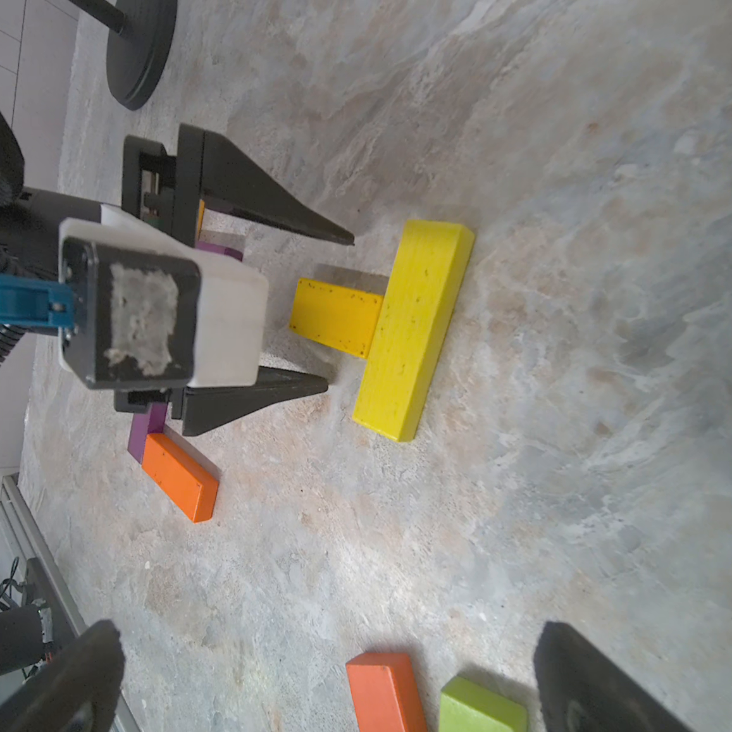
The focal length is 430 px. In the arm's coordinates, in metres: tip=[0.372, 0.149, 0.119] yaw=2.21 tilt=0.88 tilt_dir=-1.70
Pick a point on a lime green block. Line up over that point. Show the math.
Lime green block: at (483, 720)
Spot straight below the gripper: (502, 552)
Offset right in the image ≈ -0.005 m
Offset up in the image ≈ -0.057 m
Image right, in the arm's axes = (cos(yaw), sin(yaw)) = (cos(2.21), sin(2.21)) = (-0.597, 0.803)
Image up, in the arm's axes = (-sin(yaw), cos(yaw)) = (-0.803, -0.597)
Move = offset right × image right + offset up × image up = -0.005 × (-0.597, 0.803) + (-0.057) × (-0.803, -0.597) = (0.049, 0.030) m
Target = tip + move = (0.372, 0.149) + (0.049, 0.030) = (0.421, 0.179) m
Distance to move = √(0.049² + 0.030²) = 0.057 m
Lined up already (within 0.02 m)? 0.057 ≥ 0.02, so no
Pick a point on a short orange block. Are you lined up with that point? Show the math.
Short orange block: at (188, 483)
Spot straight below the gripper: (502, 552)
Offset right in the image ≈ -0.219 m
Offset up in the image ≈ 0.014 m
Image right, in the arm's axes = (cos(yaw), sin(yaw)) = (cos(2.21), sin(2.21)) = (-0.597, 0.803)
Image up, in the arm's axes = (-sin(yaw), cos(yaw)) = (-0.803, -0.597)
Move = offset right × image right + offset up × image up = -0.219 × (-0.597, 0.803) + 0.014 × (-0.803, -0.597) = (0.120, -0.184) m
Target = tip + move = (0.372, 0.149) + (0.120, -0.184) = (0.492, -0.035) m
Distance to move = √(0.120² + (-0.184)²) = 0.220 m
Lined up (within 0.02 m)? 0.220 ≥ 0.02, so no
